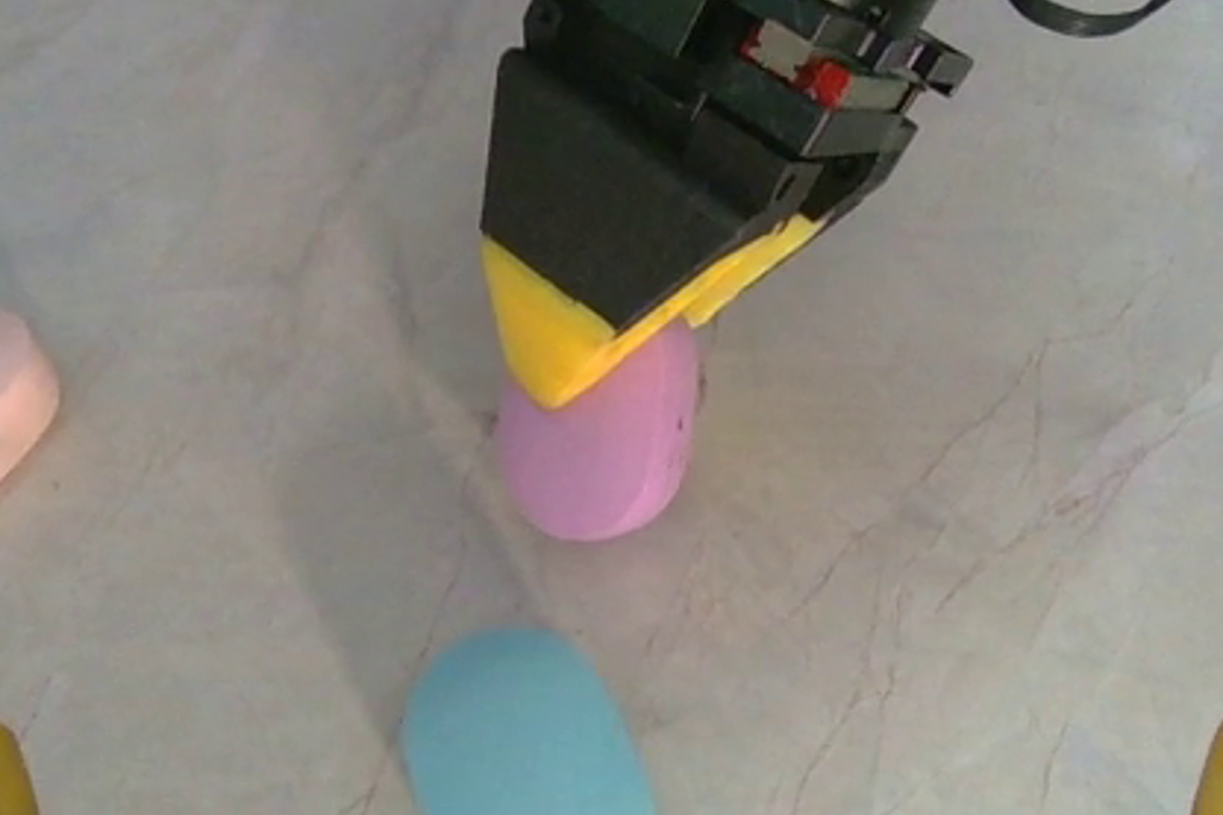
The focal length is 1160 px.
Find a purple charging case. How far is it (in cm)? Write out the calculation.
Position in the image: (598, 451)
Endpoints: (503, 473), (694, 415)
Size in pixels = sqrt((694 - 503)^2 + (473 - 415)^2) = 200 px
Actual size: about 4.5 cm
Distance from the camera = focal length * actual size / size in pixels = 1160 * 4.5 / 200 = 26.1 cm
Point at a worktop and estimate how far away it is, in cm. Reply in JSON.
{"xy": [1209, 378], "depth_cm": 28.6}
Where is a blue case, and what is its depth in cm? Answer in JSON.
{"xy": [530, 784], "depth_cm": 21.2}
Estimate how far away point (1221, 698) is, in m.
0.24
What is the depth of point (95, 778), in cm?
24.4
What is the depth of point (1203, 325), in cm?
29.6
